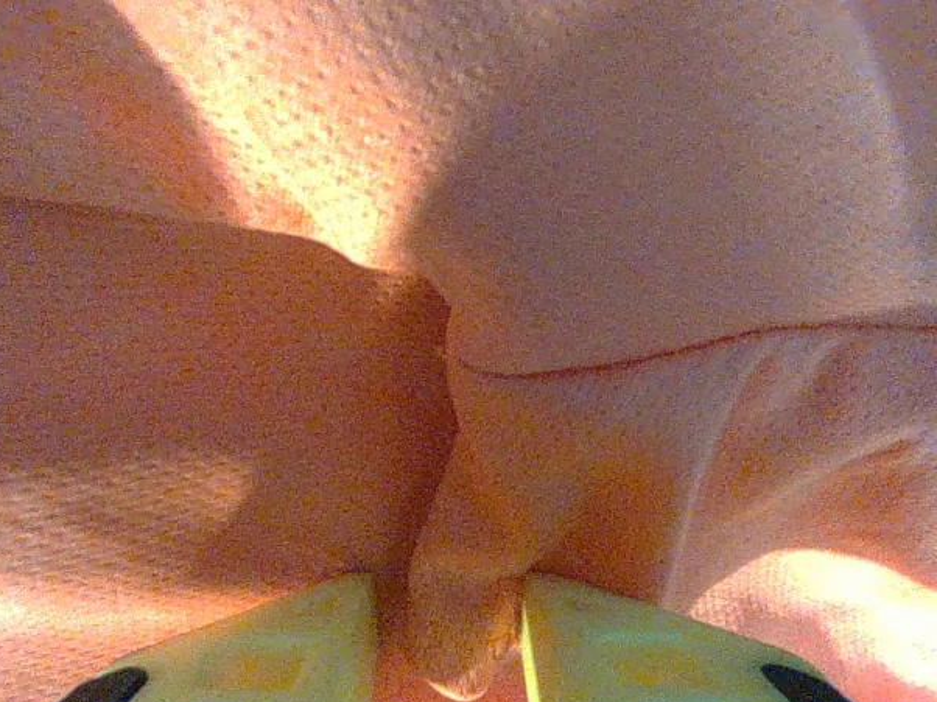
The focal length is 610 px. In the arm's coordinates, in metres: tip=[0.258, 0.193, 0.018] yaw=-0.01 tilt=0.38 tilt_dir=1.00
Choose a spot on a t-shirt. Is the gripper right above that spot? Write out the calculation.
T-shirt: pixel (478, 576)
Where the gripper would land: (450, 606)
Offset right in the image ≈ 0.003 m
Offset up in the image ≈ 0.007 m
Image right, in the arm's axes = (cos(yaw), sin(yaw)) = (cos(-0.01), sin(-0.01)) = (1.000, -0.010)
Image up, in the arm's axes = (-sin(yaw), cos(yaw)) = (0.010, 1.000)
Move = offset right × image right + offset up × image up = 0.003 × (1.000, -0.010) + 0.007 × (0.010, 1.000) = (0.003, 0.007) m
Target = tip + move = (0.258, 0.193) + (0.003, 0.007) = (0.261, 0.200) m
Distance to move = √(0.003² + 0.007²) = 0.008 m
Lined up (within 0.02 m)? 0.008 < 0.02, so yes
